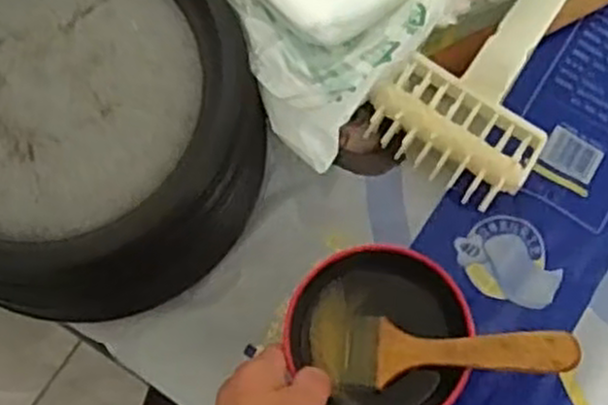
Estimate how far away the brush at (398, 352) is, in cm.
47.3
